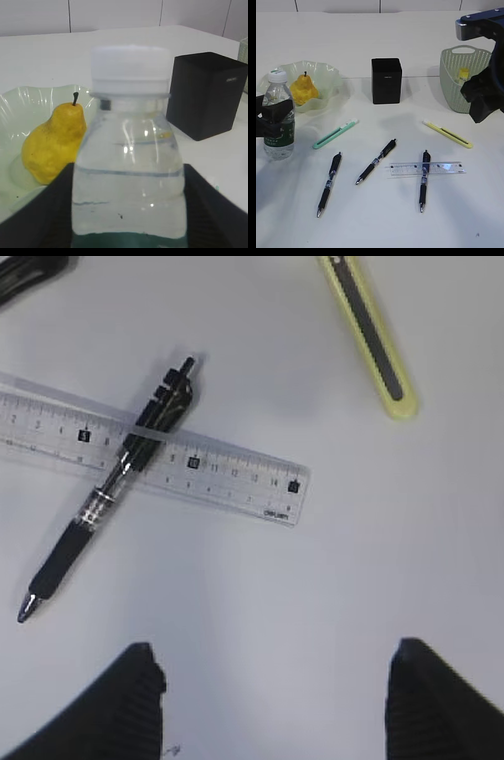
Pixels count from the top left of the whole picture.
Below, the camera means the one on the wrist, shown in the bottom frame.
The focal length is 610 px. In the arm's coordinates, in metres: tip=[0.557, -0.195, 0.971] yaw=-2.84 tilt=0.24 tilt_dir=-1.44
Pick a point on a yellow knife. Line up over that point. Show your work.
Yellow knife: pixel (368, 330)
Where the gripper would land: (249, 515)
Gap right in the picture ≈ 0.056 m
Gap up in the picture ≈ 0.086 m
Picture right, in the arm's axes = (cos(yaw), sin(yaw)) = (cos(-2.84), sin(-2.84)) = (-0.955, -0.297)
Picture up, in the arm's axes = (-sin(yaw), cos(yaw)) = (0.297, -0.955)
Move = gap right * picture right + gap up * picture up = 0.056 * (-0.955, -0.297) + 0.086 * (0.297, -0.955) = (-0.028, -0.099) m
Target = tip + move = (0.557, -0.195) + (-0.028, -0.099) = (0.529, -0.294) m
Length of the move = sqrt((-0.028)^2 + (-0.099)^2) = 0.103 m
Lined up already (within 0.02 m)? 0.103 >= 0.02, so no
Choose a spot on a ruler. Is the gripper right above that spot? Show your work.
Ruler: pixel (127, 447)
Where the gripper would land: (249, 515)
Gap right in the picture ≈ -0.055 m
Gap up in the picture ≈ 0.034 m
Picture right, in the arm's axes = (cos(yaw), sin(yaw)) = (cos(-2.84), sin(-2.84)) = (-0.955, -0.297)
Picture up, in the arm's axes = (-sin(yaw), cos(yaw)) = (0.297, -0.955)
Move = gap right * picture right + gap up * picture up = -0.055 * (-0.955, -0.297) + 0.034 * (0.297, -0.955) = (0.063, -0.016) m
Target = tip + move = (0.557, -0.195) + (0.063, -0.016) = (0.620, -0.211) m
Length of the move = sqrt(0.063^2 + (-0.016)^2) = 0.065 m
Lined up (within 0.02 m)? 0.065 >= 0.02, so no
